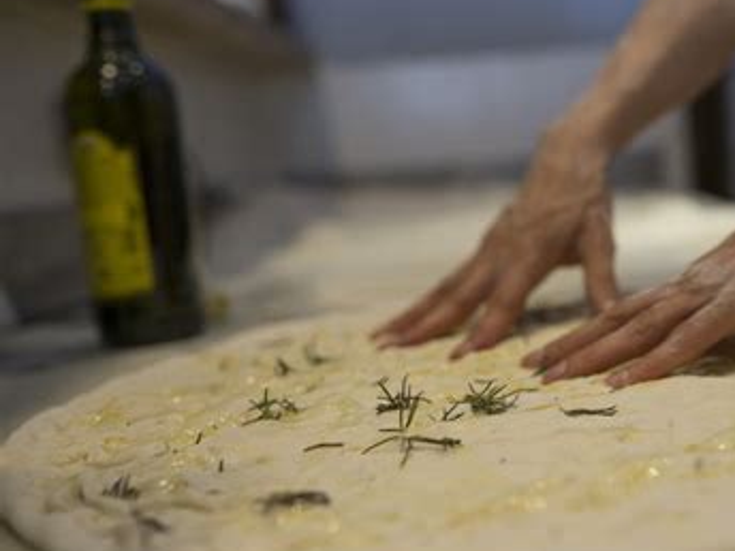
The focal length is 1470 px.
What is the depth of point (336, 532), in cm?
71.6
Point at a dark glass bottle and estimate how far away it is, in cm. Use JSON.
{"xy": [129, 182], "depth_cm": 112.3}
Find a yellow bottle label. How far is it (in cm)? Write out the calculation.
Pixel: (112, 216)
Edges: (97, 131), (127, 295)
Size in pixels = sqrt((127 - 97)^2 + (295 - 131)^2) = 167 px
Real size ≈ 12.8 cm
Depth = focal length * real size / size in pixels = 1470 * 12.8 / 167 = 112.7 cm
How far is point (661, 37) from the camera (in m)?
1.219
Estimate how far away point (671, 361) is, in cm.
87.4
